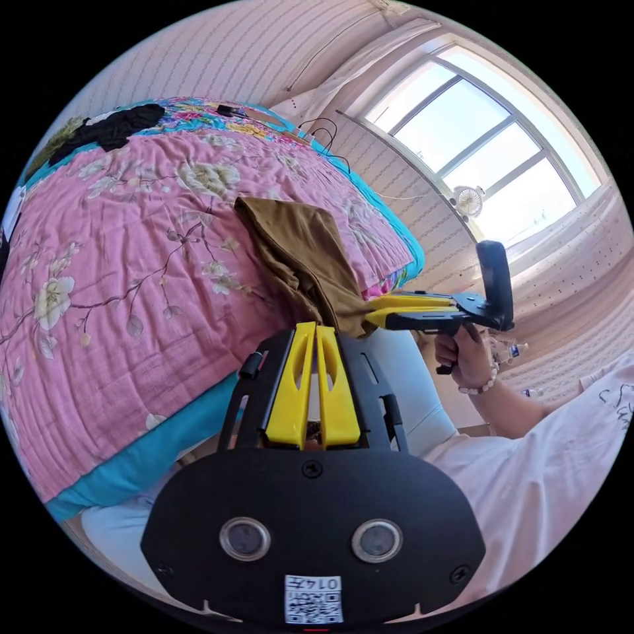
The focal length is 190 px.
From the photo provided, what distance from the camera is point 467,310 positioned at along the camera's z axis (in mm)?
178

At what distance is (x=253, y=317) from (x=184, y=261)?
12.4 centimetres

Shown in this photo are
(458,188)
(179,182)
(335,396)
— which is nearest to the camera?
(335,396)

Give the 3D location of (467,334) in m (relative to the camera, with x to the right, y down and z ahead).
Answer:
(0.182, 0.012, 0.186)

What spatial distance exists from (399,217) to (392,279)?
1089mm

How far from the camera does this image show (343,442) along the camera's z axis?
0.197 ft

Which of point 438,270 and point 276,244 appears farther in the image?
point 438,270

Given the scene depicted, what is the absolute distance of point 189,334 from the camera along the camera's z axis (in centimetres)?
18.0

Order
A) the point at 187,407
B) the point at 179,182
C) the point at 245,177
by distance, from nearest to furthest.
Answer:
the point at 187,407 < the point at 179,182 < the point at 245,177

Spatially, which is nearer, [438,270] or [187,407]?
[187,407]

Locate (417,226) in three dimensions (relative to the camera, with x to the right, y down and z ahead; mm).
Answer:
(755, -754, 1196)

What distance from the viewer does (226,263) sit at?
0.23 m

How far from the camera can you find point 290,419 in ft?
0.22

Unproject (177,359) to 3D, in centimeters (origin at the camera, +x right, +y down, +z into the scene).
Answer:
(-15.3, 3.8, 16.5)

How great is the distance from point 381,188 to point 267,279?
1519 mm

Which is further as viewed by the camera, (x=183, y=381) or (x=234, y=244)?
(x=234, y=244)

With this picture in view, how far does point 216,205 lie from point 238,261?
14.7 cm

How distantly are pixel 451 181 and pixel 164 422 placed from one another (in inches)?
75.15

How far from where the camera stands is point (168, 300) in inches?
6.86

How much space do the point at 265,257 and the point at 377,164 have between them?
157.6cm

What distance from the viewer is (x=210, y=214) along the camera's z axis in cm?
25.3

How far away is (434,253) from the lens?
1209 millimetres

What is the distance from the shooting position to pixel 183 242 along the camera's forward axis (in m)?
0.21
